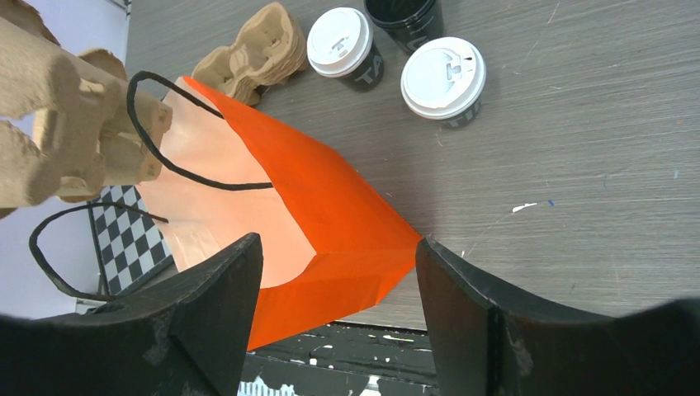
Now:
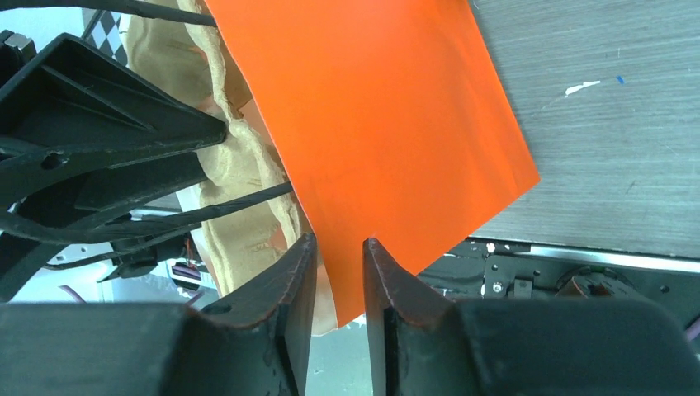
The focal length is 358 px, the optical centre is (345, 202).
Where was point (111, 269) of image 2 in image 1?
hidden
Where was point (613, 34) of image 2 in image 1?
[541, 169]
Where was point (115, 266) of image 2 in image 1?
hidden
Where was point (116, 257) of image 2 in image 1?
hidden
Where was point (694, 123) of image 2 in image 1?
[609, 238]
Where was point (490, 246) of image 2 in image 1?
hidden
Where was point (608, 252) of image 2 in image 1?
hidden
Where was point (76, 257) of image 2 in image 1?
hidden
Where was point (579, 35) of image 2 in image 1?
[517, 169]
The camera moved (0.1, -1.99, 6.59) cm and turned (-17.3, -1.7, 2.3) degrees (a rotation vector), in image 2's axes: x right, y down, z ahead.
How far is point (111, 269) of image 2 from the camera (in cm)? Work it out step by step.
Match in image 1: hidden, so can't triangulate
Estimated depth ≈ 49.4 cm
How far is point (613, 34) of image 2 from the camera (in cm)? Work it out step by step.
Match in image 1: (541, 169)
Lens distortion: small
With the camera's turn undone = (541, 169) rotated by (17.3, 1.7, -2.3) degrees = (568, 42)
Shift in x = 568 − 613 = -45 px
Pixels from centre = 568 − 345 = 223 px
Depth = (focal length × move right − pixels from centre × move ahead) ÷ shift = (358 × 0.1 − 223 × 6.59) ÷ (-45) = (35.8 − 1469.57) ÷ (-45) = -1433.77 ÷ (-45) = 31.9 cm
